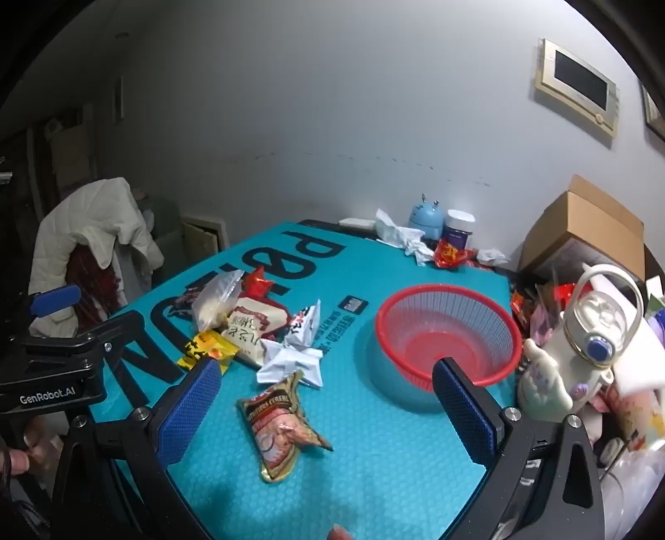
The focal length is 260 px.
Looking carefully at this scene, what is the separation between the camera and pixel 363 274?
0.474m

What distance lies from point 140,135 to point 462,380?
74.27 inches

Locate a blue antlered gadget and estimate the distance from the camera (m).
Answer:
(426, 218), 0.530 m

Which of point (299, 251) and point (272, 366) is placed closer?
point (272, 366)

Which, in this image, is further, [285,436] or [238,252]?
[238,252]

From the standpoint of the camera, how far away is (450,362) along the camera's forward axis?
0.092m

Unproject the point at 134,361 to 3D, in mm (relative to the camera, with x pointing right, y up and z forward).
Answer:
(-271, -109, 274)

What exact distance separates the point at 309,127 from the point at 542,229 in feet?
2.097

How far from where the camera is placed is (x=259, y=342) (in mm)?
284

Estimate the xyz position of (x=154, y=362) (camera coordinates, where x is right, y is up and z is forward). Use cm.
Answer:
(-23.5, -10.7, 27.9)

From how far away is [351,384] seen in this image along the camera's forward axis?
0.903 feet

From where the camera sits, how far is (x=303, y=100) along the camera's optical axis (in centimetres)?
59.2

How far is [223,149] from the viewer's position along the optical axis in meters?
0.826

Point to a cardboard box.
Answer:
(582, 233)

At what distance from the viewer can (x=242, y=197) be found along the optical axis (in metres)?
0.889

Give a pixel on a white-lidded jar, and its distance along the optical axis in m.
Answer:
(459,227), 0.504 m

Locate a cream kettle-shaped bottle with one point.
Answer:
[599, 332]

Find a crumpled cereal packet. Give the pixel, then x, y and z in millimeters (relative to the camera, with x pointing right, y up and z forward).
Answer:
(279, 432), at (-39, -121, 180)

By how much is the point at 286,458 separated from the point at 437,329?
0.872ft

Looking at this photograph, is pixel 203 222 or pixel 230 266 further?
pixel 203 222

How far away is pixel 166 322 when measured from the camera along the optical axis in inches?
13.61

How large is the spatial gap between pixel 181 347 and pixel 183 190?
42.51 inches
